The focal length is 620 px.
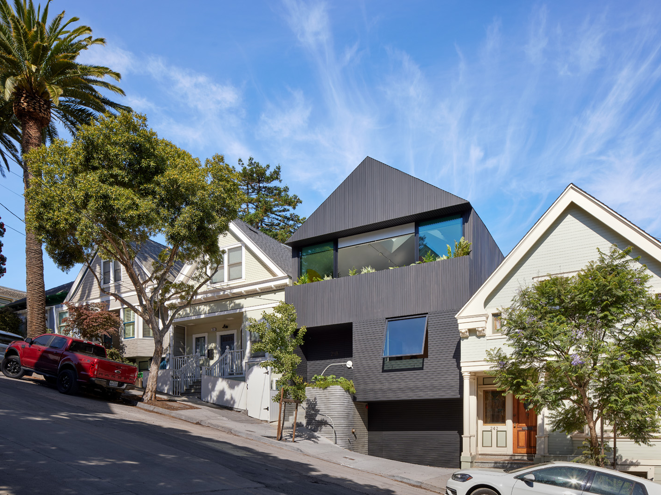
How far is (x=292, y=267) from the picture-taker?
2430 cm

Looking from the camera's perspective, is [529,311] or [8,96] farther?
[8,96]

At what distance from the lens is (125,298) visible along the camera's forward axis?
3080cm

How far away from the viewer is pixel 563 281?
1324cm

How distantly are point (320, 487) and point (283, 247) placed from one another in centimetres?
1819

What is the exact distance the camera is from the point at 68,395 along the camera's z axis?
2009 cm

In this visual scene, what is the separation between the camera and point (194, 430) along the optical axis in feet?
57.7

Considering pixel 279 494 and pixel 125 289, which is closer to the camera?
pixel 279 494

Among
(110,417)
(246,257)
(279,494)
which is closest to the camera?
(279,494)

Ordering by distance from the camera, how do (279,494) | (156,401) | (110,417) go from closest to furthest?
(279,494), (110,417), (156,401)

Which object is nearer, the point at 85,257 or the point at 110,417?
the point at 110,417

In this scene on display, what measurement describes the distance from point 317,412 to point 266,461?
19.8 ft

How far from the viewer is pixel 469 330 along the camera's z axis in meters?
18.0

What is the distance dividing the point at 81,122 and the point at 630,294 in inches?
929

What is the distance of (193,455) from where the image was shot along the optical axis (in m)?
13.5

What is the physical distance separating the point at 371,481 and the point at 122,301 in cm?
1185

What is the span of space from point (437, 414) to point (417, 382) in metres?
1.34

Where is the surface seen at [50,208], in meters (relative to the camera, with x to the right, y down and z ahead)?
(-9.35, -1.32, 20.58)

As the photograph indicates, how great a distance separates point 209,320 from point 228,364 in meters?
3.58

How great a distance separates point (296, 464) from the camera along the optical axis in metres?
14.8

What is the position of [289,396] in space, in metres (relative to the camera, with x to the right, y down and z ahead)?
(-1.28, 4.61, 19.02)

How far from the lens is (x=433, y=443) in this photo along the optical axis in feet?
63.8

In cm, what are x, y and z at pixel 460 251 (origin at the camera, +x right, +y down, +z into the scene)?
(415, 12, 1961)
